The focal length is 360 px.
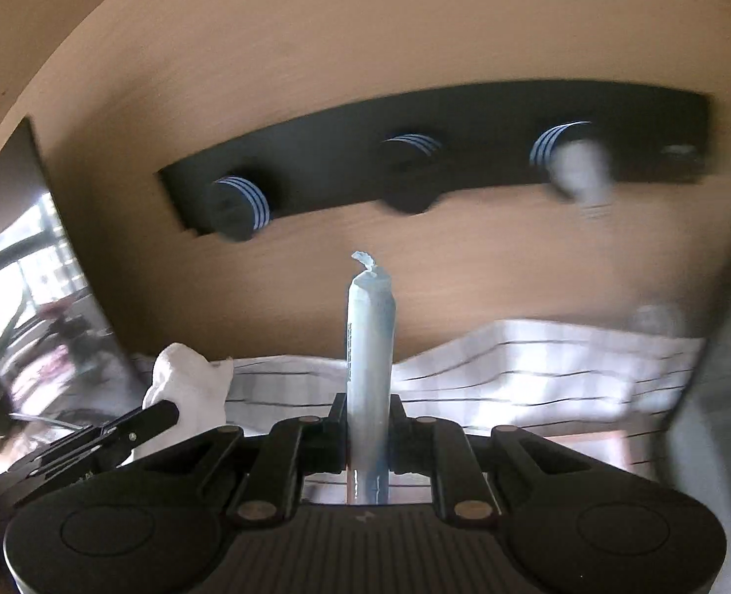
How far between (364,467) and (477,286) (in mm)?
260

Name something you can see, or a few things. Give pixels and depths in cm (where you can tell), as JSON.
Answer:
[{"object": "cloth", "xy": [183, 394]}, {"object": "black peg rack", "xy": [459, 131], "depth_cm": 24.9}]

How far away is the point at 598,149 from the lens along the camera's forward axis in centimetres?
19.2

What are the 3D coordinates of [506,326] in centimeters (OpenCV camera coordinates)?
(13.5, 2.7, 33.9)

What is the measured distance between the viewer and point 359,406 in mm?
97

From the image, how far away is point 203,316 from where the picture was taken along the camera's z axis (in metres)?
0.417

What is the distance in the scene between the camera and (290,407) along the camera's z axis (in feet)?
1.405

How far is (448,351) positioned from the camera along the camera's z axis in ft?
1.119

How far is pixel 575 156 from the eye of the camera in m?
0.194

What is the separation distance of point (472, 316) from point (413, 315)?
0.191 ft

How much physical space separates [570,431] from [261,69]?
1.535ft

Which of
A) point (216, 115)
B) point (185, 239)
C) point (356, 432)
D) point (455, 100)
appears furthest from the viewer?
point (185, 239)

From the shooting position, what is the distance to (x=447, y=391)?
0.377 m

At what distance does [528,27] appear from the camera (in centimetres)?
20.9

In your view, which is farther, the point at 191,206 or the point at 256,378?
the point at 256,378

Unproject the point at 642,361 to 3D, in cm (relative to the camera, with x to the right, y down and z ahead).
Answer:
(25.8, 5.7, 27.0)

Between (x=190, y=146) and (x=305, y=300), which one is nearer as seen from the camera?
(x=190, y=146)

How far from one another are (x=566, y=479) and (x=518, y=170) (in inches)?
9.73
